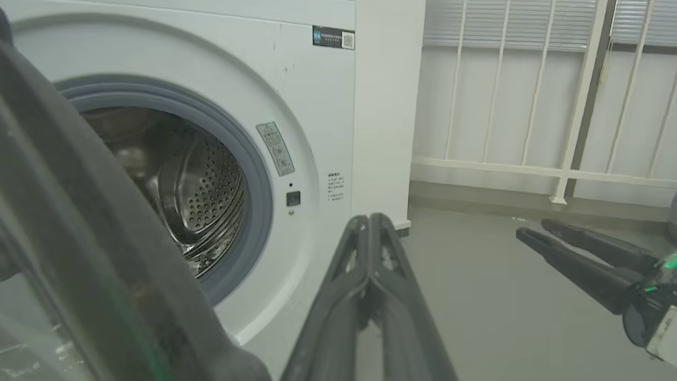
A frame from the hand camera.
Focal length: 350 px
The railing @ 600,63 lies at roughly 1.24 m from the camera.
In camera coordinates, the spot at 127,18 has a depth of 0.39 m.
Looking at the spot at 559,13 and the spot at 544,202, the one further back is the spot at 544,202.
In this photo, of the spot at 628,176 and the spot at 664,31, the one closer to the camera is the spot at 664,31.
The image puts the spot at 667,142 at a depth of 1.27 m.
The camera sees the spot at 586,67 at a depth of 1.26 m.
The straight-line distance between the railing @ 600,63 and the spot at 586,67 is 0.05 m.
